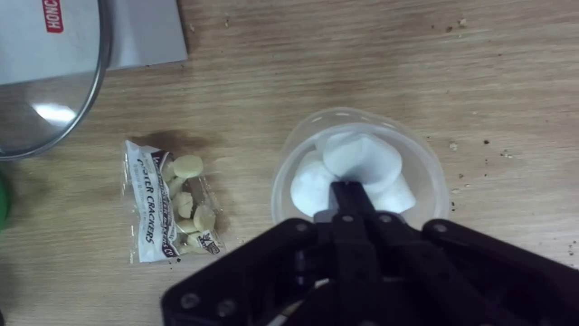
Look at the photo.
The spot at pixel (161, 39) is 3 cm above the table.
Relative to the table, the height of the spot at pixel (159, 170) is 2 cm.
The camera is 22 cm above the table.
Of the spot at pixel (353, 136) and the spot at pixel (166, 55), the spot at pixel (166, 55) is lower.
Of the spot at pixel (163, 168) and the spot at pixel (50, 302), the spot at pixel (163, 168) is higher.
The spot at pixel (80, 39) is 6 cm above the table.
